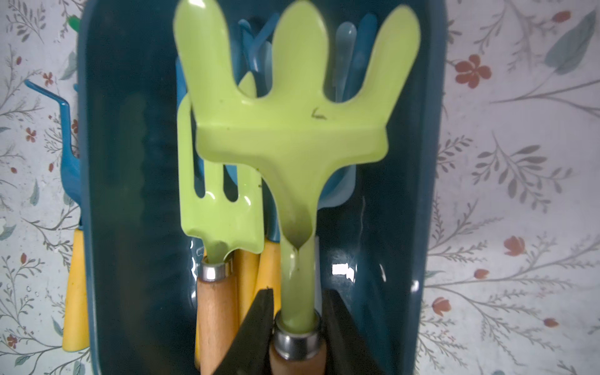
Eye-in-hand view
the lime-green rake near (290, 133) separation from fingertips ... 7.1 centimeters
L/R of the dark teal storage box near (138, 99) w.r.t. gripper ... left
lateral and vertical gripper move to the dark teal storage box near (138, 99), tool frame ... 9.8 centimeters left; 7.4 centimeters up
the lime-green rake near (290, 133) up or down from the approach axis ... up
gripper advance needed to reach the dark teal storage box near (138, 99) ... 7.1 centimeters
